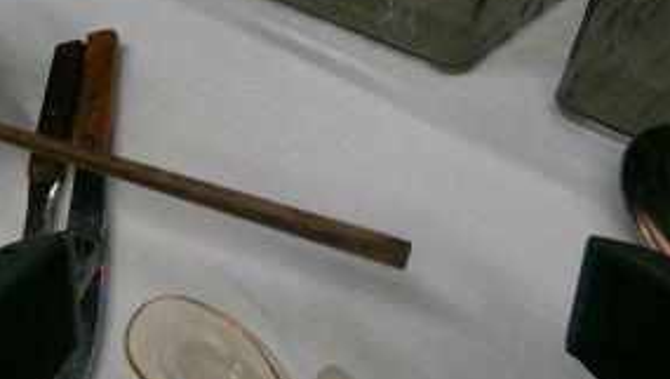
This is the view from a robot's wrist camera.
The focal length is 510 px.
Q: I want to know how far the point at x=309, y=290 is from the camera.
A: about 15.5 centimetres
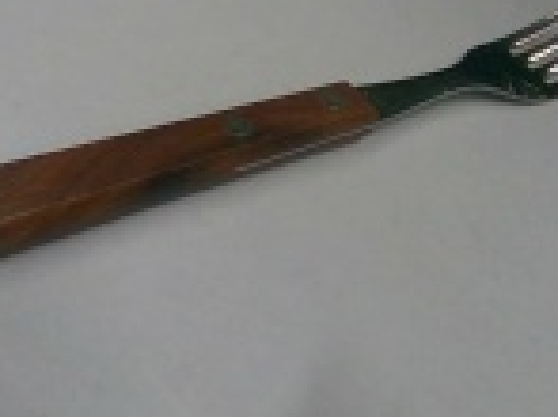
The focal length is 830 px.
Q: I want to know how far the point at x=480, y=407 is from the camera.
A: about 16.3 centimetres
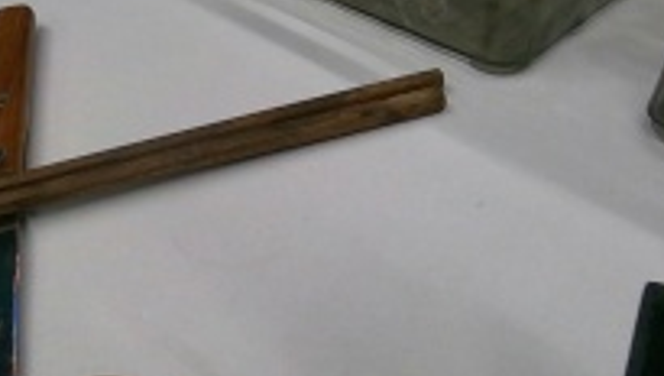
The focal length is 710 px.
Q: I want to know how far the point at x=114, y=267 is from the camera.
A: about 17.6 centimetres
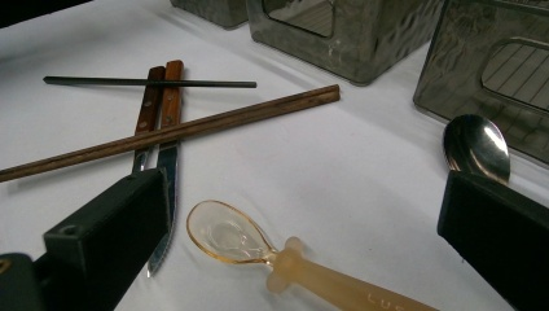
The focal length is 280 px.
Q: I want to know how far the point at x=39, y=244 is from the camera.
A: about 16.2 centimetres
